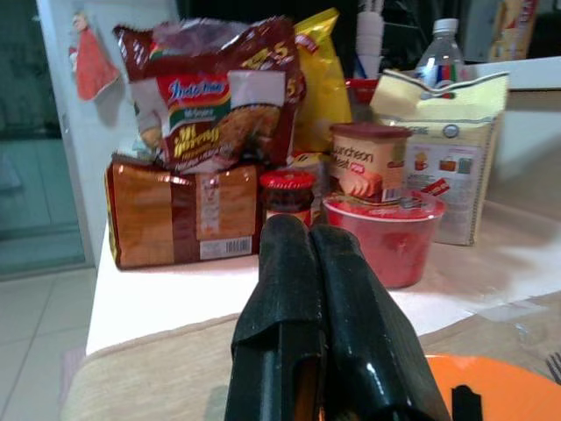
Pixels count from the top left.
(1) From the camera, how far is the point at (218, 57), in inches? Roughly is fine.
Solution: 15 in.
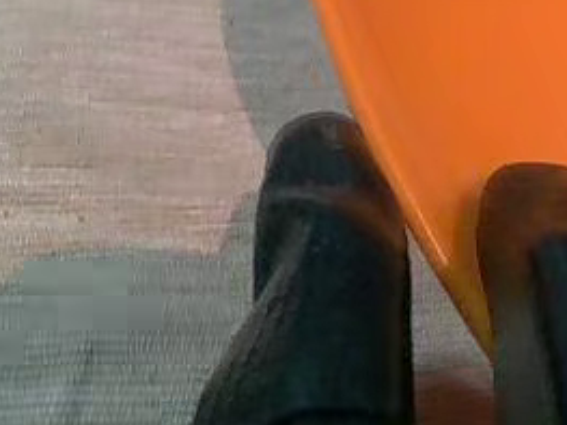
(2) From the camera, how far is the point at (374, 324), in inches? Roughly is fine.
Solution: 3 in.
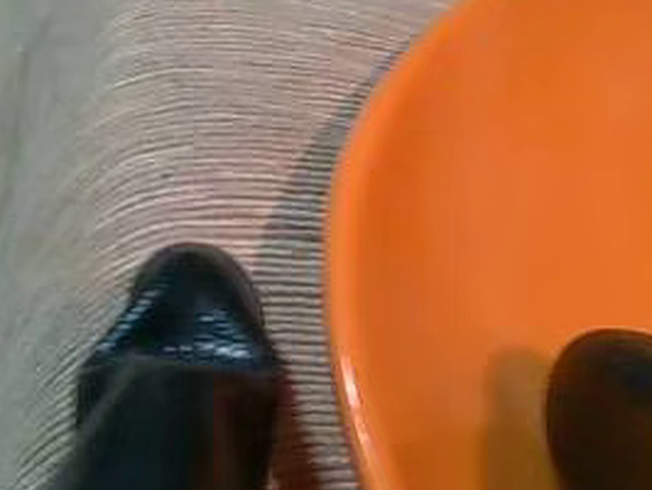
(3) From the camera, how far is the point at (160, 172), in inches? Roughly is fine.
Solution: 5 in.
